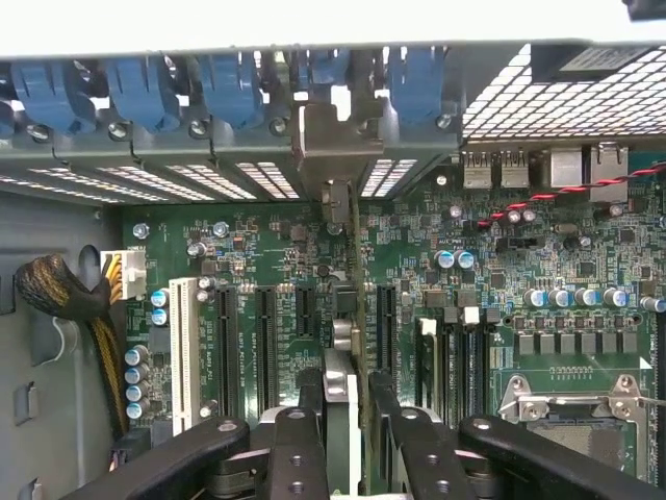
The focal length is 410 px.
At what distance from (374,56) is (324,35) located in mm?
38

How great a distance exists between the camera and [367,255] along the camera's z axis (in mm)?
210

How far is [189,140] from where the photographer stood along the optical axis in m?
0.10

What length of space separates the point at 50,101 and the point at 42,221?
0.10 meters

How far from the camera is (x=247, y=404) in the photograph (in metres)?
0.21

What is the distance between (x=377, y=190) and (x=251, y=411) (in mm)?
130

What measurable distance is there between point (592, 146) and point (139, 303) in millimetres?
230

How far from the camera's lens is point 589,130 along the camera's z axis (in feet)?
0.54

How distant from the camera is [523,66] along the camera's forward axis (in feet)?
0.34

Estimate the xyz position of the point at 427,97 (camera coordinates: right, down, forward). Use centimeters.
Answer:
(2.1, -3.4, 8.9)

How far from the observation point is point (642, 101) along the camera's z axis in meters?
0.13

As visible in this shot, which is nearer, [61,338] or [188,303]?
[61,338]

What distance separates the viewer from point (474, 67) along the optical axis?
0.321 feet

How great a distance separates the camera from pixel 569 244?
0.682 ft

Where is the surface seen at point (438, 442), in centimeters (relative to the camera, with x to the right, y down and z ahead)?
(2.5, 4.4, 9.5)

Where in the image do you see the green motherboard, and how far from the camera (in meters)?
(519,259), 0.209 meters

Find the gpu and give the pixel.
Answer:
(353, 301)

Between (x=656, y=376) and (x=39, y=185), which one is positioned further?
(x=656, y=376)
